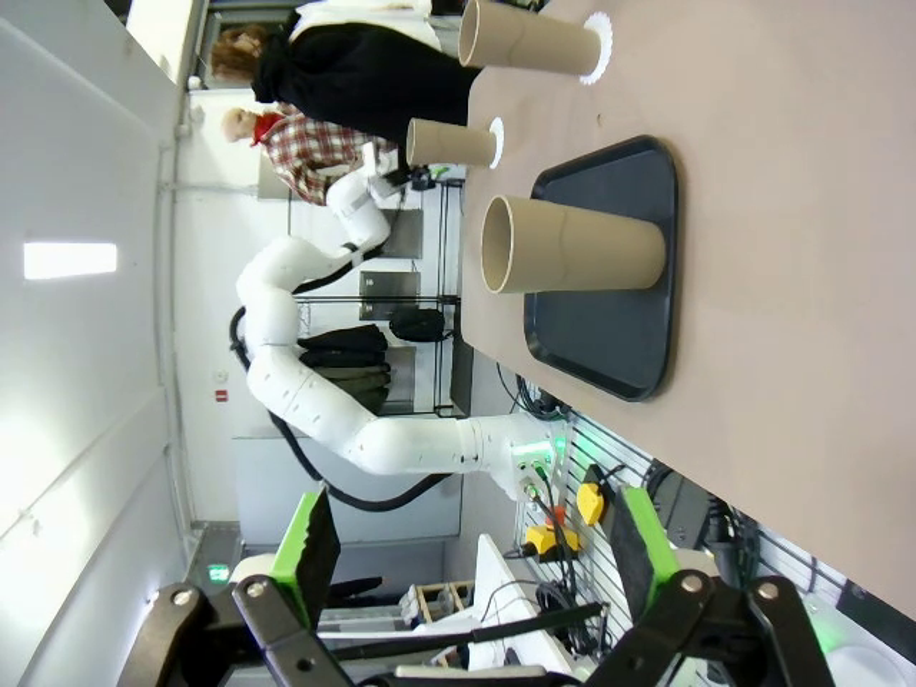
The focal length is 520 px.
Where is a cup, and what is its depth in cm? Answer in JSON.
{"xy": [538, 244], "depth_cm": 40.6}
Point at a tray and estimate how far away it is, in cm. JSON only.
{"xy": [606, 337], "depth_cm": 56.3}
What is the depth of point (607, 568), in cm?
81.1
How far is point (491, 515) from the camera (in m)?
3.728
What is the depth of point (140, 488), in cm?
326.9
